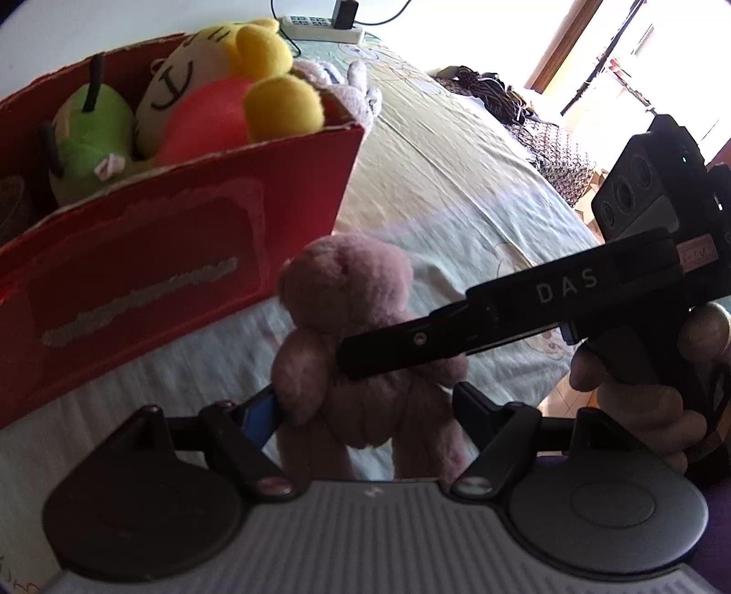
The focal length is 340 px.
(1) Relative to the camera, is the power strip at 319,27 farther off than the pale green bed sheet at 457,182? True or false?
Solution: True
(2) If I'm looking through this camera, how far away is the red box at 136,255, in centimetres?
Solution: 11.9 centimetres
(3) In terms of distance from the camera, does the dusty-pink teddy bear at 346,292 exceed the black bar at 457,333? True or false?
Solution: True
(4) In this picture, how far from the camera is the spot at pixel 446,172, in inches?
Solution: 15.1 inches
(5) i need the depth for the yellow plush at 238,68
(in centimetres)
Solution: 15.0 centimetres
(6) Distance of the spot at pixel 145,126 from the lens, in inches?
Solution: 6.3 inches
